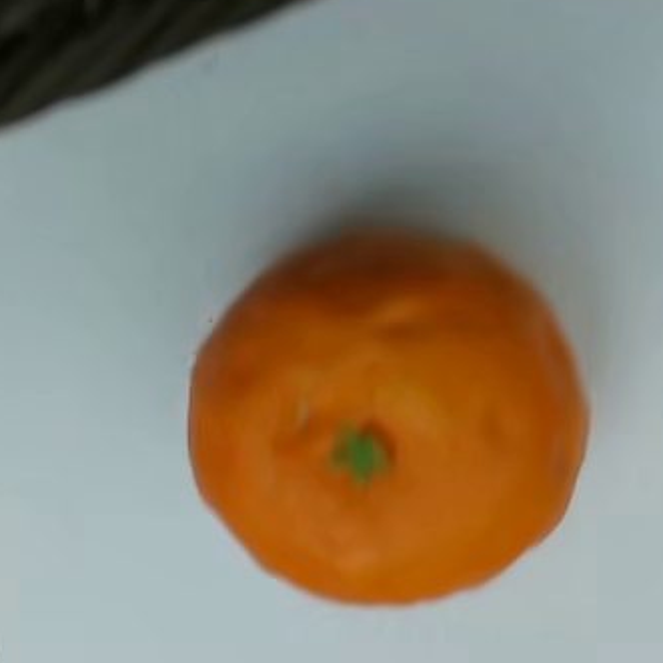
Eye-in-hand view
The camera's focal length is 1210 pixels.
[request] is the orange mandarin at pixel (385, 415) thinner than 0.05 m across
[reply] no
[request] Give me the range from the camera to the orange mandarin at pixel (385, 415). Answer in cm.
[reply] 20.3 cm from the camera.
